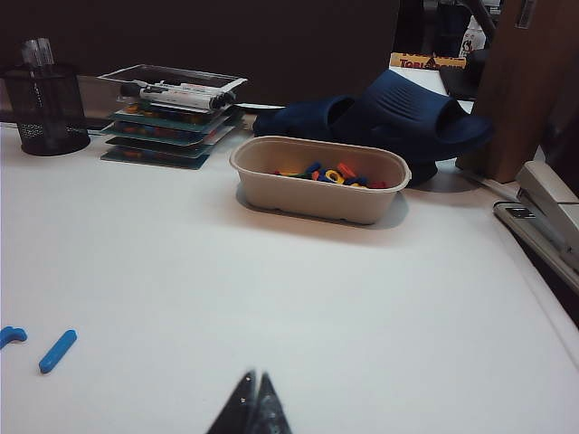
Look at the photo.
### Can you see whether the light-blue bar @ 57,351 or the beige bowl @ 270,195 is farther from the camera?
the beige bowl

### Give me a length estimate for the beige bowl @ 270,195. A rough figure will do.
7 in

### How far into the scene is the stapler @ 543,208, counting from the camera? A rough figure will do.
16 in

